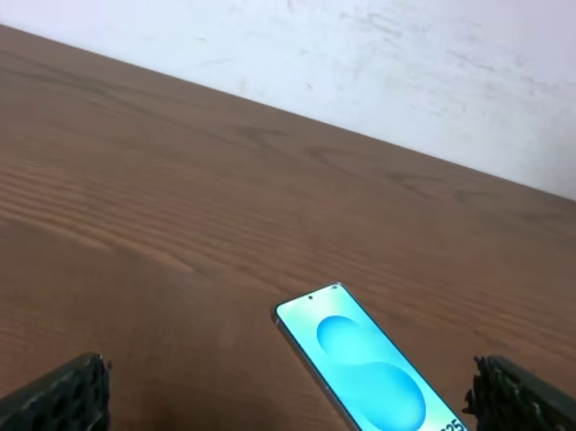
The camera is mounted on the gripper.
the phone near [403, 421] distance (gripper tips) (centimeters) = 20.1
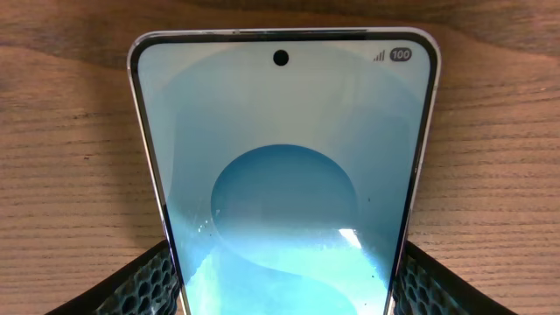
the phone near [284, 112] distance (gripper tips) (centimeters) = 5.2
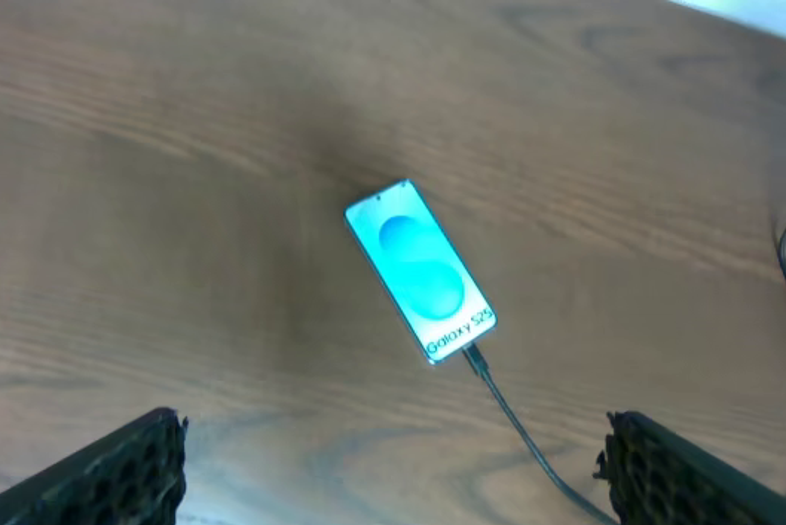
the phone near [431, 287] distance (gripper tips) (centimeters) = 29.9
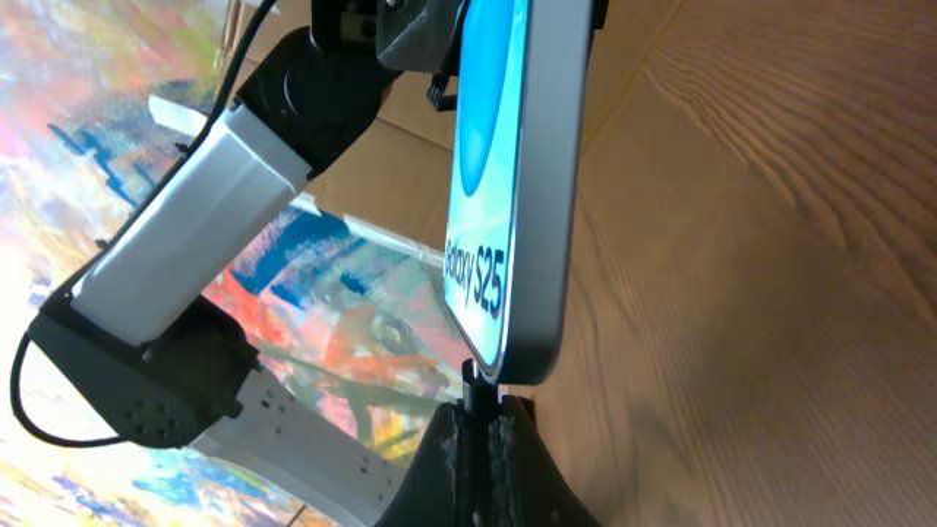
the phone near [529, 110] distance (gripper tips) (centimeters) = 6.7
